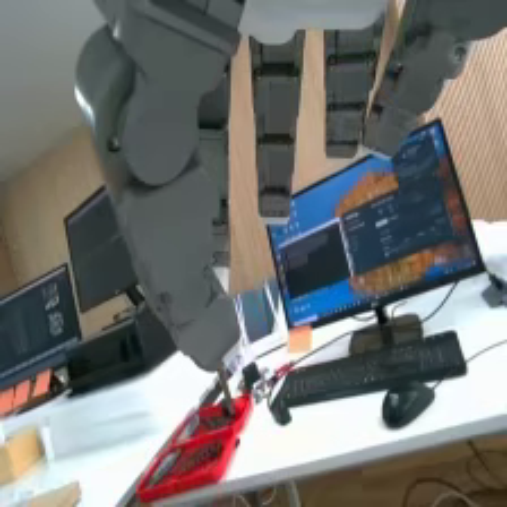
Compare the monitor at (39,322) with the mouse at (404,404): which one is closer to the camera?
mouse
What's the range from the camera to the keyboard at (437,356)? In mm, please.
668
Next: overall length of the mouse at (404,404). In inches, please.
3.8
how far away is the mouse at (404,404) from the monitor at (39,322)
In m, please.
1.450
